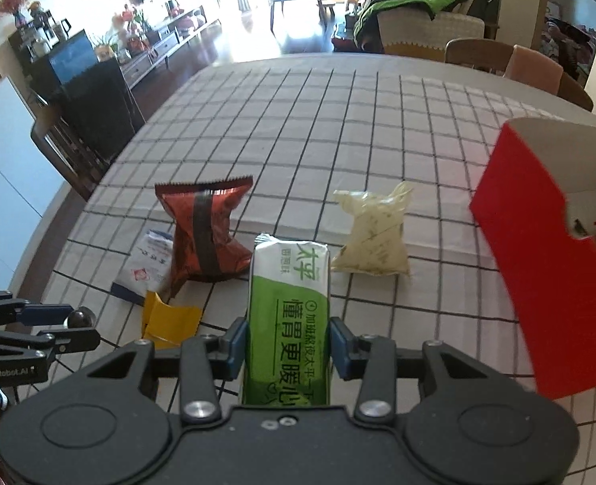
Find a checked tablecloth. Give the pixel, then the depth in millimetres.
column 335, row 114, 370 mm
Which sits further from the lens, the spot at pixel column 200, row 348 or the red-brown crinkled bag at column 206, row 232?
The farther one is the red-brown crinkled bag at column 206, row 232.
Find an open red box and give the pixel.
column 543, row 262
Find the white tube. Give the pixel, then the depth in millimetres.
This photo doesn't show any white tube.
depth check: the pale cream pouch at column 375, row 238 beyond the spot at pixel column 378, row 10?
no
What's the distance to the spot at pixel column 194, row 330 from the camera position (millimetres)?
Somewhere near 226 mm.
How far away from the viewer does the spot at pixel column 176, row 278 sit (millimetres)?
The camera is 230 mm from the spot at pixel column 176, row 278.
